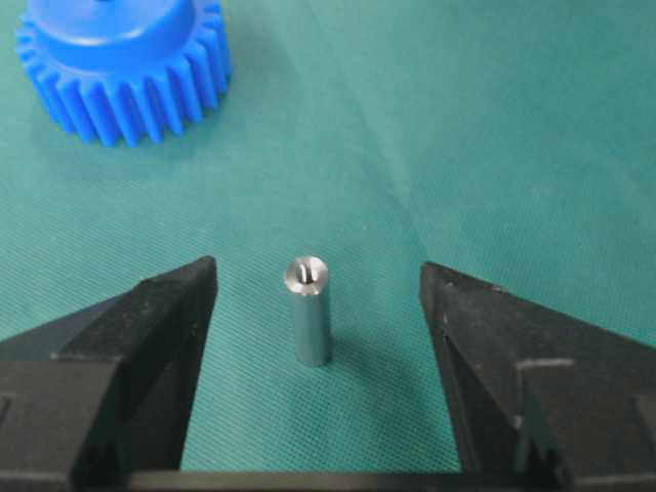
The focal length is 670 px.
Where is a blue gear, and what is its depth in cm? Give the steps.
Location: (117, 69)
Edges: (27, 73), (230, 73)
Apparent size = 230 - 27 = 203 px
Physical size: about 7.7 cm
Distance = focal length * physical size / apparent size = 670 * 7.7 / 203 = 25.4 cm
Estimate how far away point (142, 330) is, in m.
0.107
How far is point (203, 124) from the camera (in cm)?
26.6
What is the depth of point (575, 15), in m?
0.296
